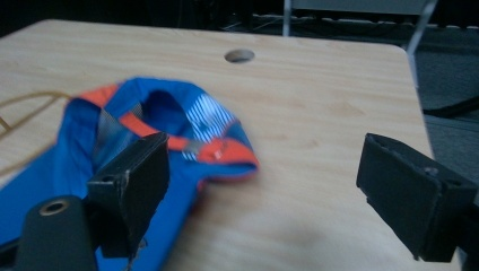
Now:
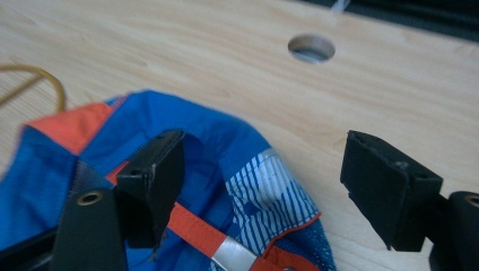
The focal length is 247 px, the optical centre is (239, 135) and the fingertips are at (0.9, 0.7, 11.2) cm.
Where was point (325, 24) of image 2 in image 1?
[249, 42]
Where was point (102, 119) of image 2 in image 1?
[114, 90]
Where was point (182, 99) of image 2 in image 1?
[159, 80]
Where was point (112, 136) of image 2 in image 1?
[120, 98]
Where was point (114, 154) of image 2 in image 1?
[123, 107]
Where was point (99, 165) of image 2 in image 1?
[114, 112]
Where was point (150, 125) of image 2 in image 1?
[141, 94]
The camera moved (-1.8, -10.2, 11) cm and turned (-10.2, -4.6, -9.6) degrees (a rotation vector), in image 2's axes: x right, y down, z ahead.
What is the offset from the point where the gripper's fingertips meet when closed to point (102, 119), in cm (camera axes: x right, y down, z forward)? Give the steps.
Match in image 1: (114, 90)
Lens distortion: small
With the camera's turn undone = (114, 90) rotated by (10.2, 4.6, 9.6) degrees = (145, 26)
Shift in y = 26 − 119 = -93 px
Pixels from centre = 26 − 135 = -109 px
Depth = (focal length × move down − pixels from centre × move ahead) ÷ shift = (247 × (-10.2) − (-109) × 11) ÷ (-93) = (-2519.4 − (-1199)) ÷ (-93) = -1320.4 ÷ (-93) = 14.2 cm
Right of the camera = (x − centre x) × depth ÷ focal length = (102 − 239) × 14.2 ÷ 247 = -7.9 cm
Down from the camera = (y − centre y) × depth ÷ focal length = (119 − 135) × 14.2 ÷ 247 = -0.9 cm
From the fingertips = (right, down, depth) − fingertips = (-7.9, -0.9, 14.2) − (0.9, 0.7, 11.2) = (-8.8, -1.6, 3.0) cm
Between the fingers? no
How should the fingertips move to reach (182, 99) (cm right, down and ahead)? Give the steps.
Match in image 1: (159, 80)
Lens distortion: small
With the camera's turn undone = (159, 80) rotated by (10.2, 4.6, 9.6) degrees = (190, 22)
Shift in y = 22 − 99 = -77 px
Pixels from centre = 22 − 135 = -113 px
Depth = (focal length × move down − pixels from centre × move ahead) ÷ shift = (247 × (-10.2) − (-113) × 11) ÷ (-77) = (-2519.4 − (-1243)) ÷ (-77) = -1276.4 ÷ (-77) = 16.6 cm
Right of the camera = (x − centre x) × depth ÷ focal length = (182 − 239) × 16.6 ÷ 247 = -3.8 cm
Down from the camera = (y − centre y) × depth ÷ focal length = (99 − 135) × 16.6 ÷ 247 = -2.4 cm
From the fingertips = (right, down, depth) − fingertips = (-3.8, -2.4, 16.6) − (0.9, 0.7, 11.2) = (-4.7, -3.1, 5.4) cm
Between the fingers? no
